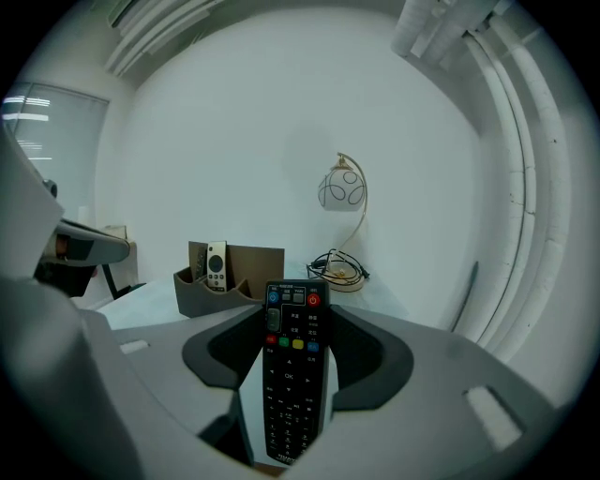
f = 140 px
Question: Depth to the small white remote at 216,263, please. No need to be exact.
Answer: 0.26 meters

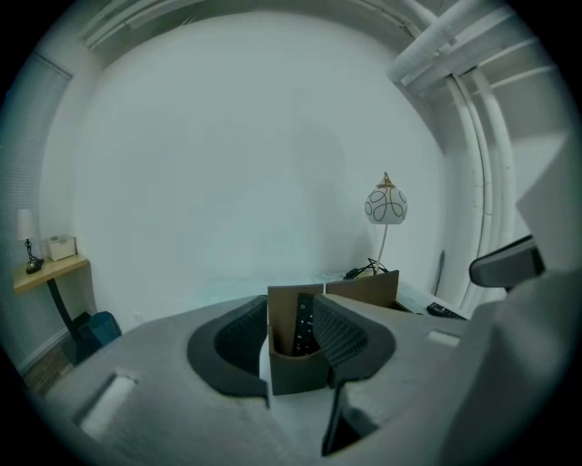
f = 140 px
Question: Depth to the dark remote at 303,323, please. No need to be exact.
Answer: 0.17 meters

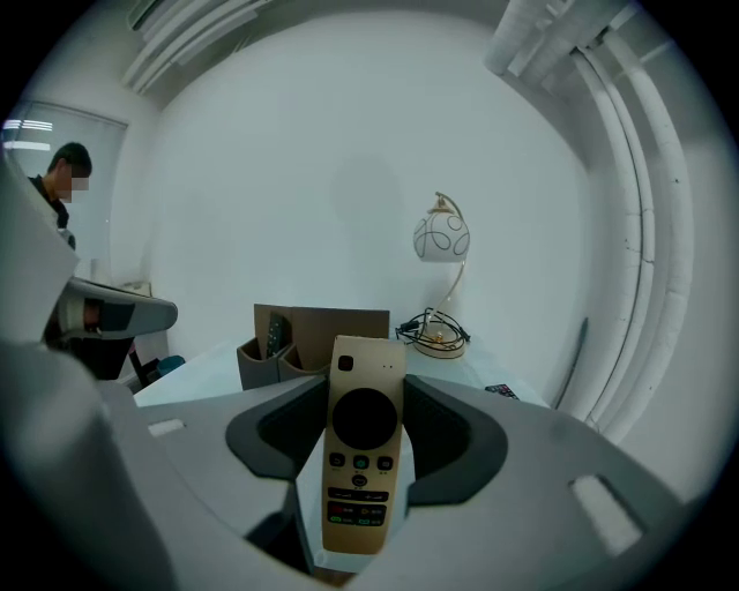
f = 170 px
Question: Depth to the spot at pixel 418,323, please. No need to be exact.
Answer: 0.53 meters

